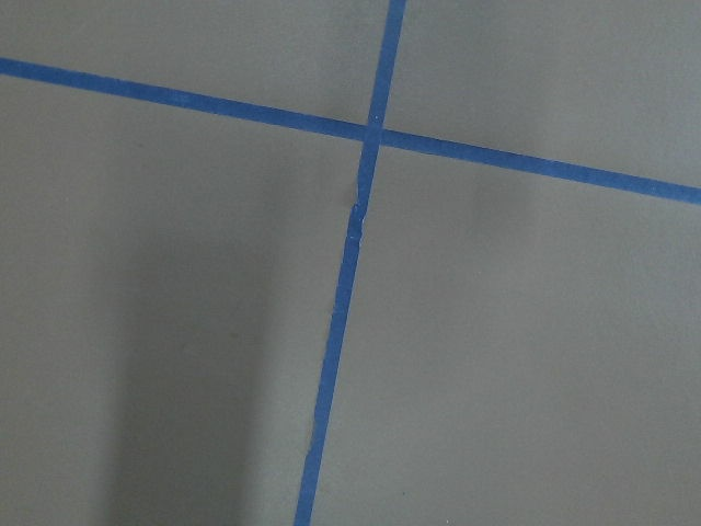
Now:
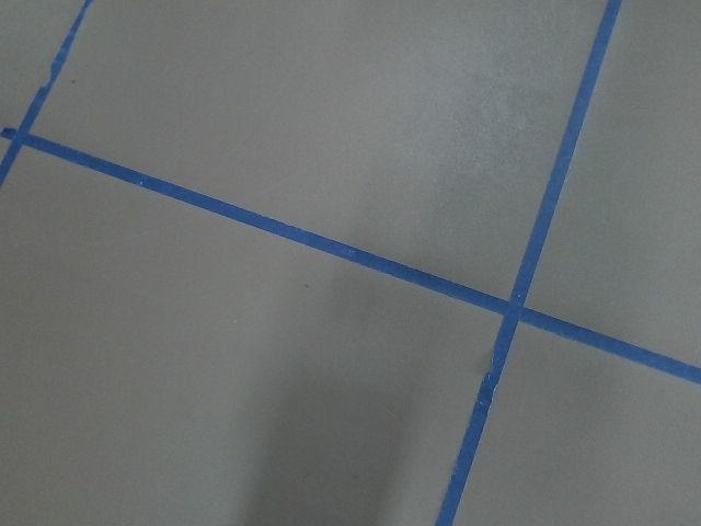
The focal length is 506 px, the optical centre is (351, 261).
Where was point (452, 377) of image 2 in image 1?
[319, 216]
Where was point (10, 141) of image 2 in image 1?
out of view
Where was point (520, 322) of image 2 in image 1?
[382, 146]
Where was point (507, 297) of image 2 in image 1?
[364, 121]
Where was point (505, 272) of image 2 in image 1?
[358, 93]
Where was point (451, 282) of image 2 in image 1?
[302, 114]
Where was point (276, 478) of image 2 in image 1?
[151, 354]
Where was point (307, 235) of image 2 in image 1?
[128, 85]
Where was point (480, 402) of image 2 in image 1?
[350, 237]
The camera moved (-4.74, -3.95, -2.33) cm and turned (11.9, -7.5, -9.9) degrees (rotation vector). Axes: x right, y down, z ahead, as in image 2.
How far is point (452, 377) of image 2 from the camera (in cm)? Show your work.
Match in image 1: (319, 216)
Lens distortion: small
Without the rotation = (319, 216) rotated by (-11.9, 7.5, 9.9) degrees = (384, 322)
Shift in x = 384 - 452 = -68 px
Pixels from centre = 384 - 351 = 33 px
Depth = (focal length × move right - pixels from centre × move ahead) / shift = (506 × (-4.74) - 33 × (-2.33)) / (-68) = (-2398.44 - (-76.89)) / (-68) = -2321.55 / (-68) = 34.1 cm
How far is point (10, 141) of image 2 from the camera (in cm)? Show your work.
Match in image 1: out of view, so can't triangulate
Estimated depth ≈ 40.0 cm
